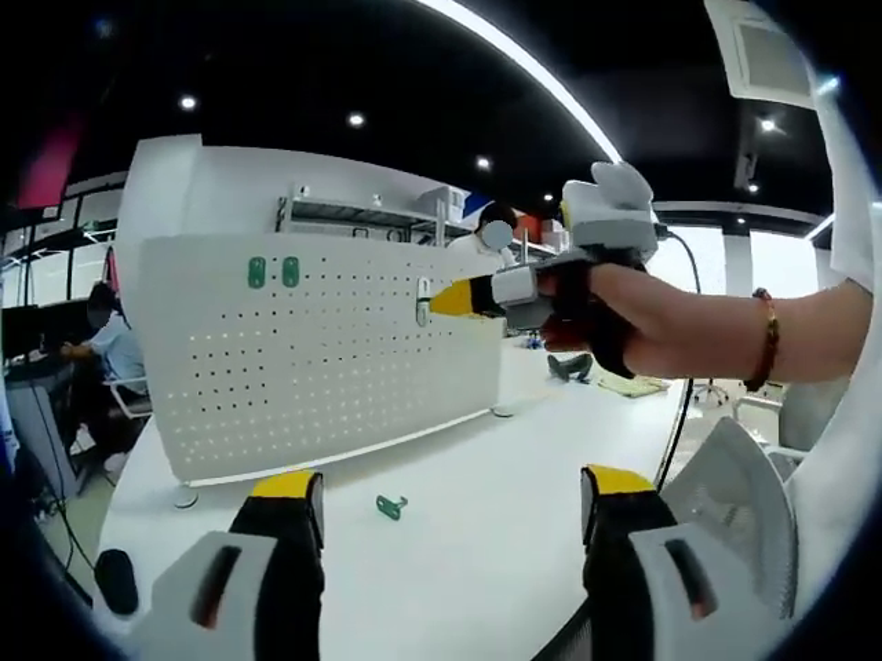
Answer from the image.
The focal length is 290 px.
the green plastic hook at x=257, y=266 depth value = 33.5 centimeters
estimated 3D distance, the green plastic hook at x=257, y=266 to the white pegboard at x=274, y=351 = 12.6 centimeters
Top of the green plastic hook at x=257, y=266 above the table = 32.8 centimeters
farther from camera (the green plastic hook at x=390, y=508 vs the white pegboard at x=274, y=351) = The white pegboard
